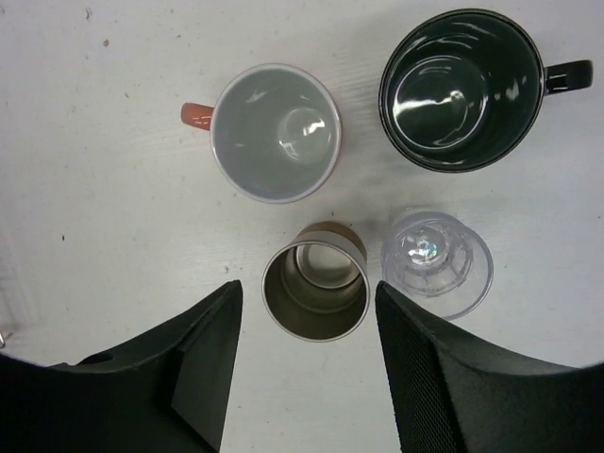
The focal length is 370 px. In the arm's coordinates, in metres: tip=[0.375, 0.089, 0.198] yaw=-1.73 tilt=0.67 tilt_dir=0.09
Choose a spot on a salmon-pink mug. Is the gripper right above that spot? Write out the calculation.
Salmon-pink mug: at (274, 123)
Going straight down, the gripper lands at: (348, 205)
Error right in the picture ≈ -0.063 m
Error up in the picture ≈ 0.070 m
Picture right, in the arm's axes = (cos(yaw), sin(yaw)) = (cos(-1.73), sin(-1.73)) = (-0.159, -0.987)
Picture up, in the arm's axes = (-sin(yaw), cos(yaw)) = (0.987, -0.159)
Move = error right * picture right + error up * picture up = -0.063 * (-0.159, -0.987) + 0.070 * (0.987, -0.159) = (0.079, 0.051) m
Goal = tip + move = (0.375, 0.089) + (0.079, 0.051) = (0.454, 0.140) m
Length of the move = sqrt(0.079^2 + 0.051^2) = 0.094 m
Lined up (within 0.02 m)? 0.094 >= 0.02, so no
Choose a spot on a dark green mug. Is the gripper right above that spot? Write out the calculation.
Dark green mug: at (466, 80)
Going straight down, the gripper lands at: (348, 205)
Error right in the picture ≈ 0.087 m
Error up in the picture ≈ 0.098 m
Picture right, in the arm's axes = (cos(yaw), sin(yaw)) = (cos(-1.73), sin(-1.73)) = (-0.159, -0.987)
Picture up, in the arm's axes = (-sin(yaw), cos(yaw)) = (0.987, -0.159)
Move = error right * picture right + error up * picture up = 0.087 * (-0.159, -0.987) + 0.098 * (0.987, -0.159) = (0.083, -0.101) m
Goal = tip + move = (0.375, 0.089) + (0.083, -0.101) = (0.458, -0.012) m
Length of the move = sqrt(0.083^2 + (-0.101)^2) = 0.131 m
Lined up (within 0.02 m)? 0.131 >= 0.02, so no
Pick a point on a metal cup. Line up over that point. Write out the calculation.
Metal cup: at (315, 282)
Going straight down, the gripper lands at: (348, 205)
Error right in the picture ≈ -0.030 m
Error up in the picture ≈ -0.074 m
Picture right, in the arm's axes = (cos(yaw), sin(yaw)) = (cos(-1.73), sin(-1.73)) = (-0.159, -0.987)
Picture up, in the arm's axes = (-sin(yaw), cos(yaw)) = (0.987, -0.159)
Move = error right * picture right + error up * picture up = -0.030 * (-0.159, -0.987) + (-0.074) * (0.987, -0.159) = (-0.068, 0.041) m
Goal = tip + move = (0.375, 0.089) + (-0.068, 0.041) = (0.307, 0.130) m
Length of the move = sqrt((-0.068)^2 + 0.041^2) = 0.079 m
Lined up already (within 0.02 m)? 0.079 >= 0.02, so no
